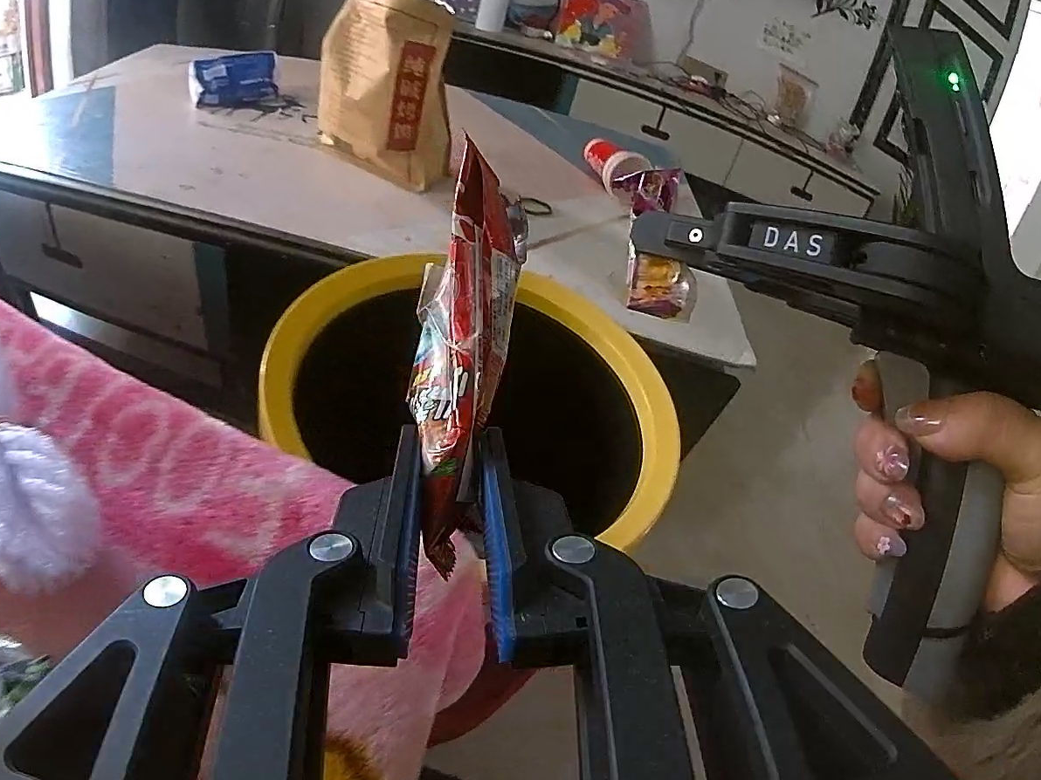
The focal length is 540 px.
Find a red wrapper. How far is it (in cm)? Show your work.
Position in the image: (466, 297)
Edges: (417, 352), (503, 365)
Size in pixels = √((503 − 417)² + (365 − 352)²) = 87 px
Physical size ≈ 2.0 cm
Distance from the camera = focal length × physical size / size in pixels = 540 × 2.0 / 87 = 12.4 cm
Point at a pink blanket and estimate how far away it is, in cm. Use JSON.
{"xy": [200, 502], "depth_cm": 18.3}
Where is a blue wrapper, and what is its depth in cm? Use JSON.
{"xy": [224, 80], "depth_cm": 81.4}
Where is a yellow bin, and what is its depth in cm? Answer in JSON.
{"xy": [583, 407], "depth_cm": 41.5}
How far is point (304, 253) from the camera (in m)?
0.566
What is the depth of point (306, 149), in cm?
73.0
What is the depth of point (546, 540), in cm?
8.5
